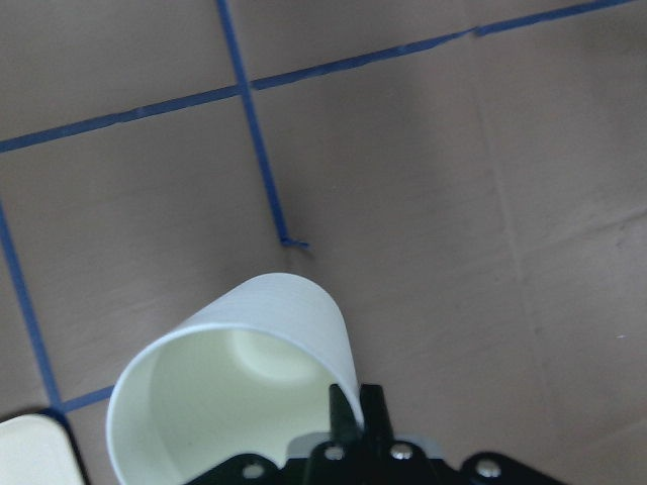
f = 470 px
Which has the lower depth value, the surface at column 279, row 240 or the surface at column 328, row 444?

surface at column 328, row 444

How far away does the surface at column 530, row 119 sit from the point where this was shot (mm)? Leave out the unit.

517

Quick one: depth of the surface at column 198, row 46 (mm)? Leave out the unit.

447

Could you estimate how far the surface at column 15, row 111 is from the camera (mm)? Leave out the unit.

418

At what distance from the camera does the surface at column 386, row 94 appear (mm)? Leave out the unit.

484

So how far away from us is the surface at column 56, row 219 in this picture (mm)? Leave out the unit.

426

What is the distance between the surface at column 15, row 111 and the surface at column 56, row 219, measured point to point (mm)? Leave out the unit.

102

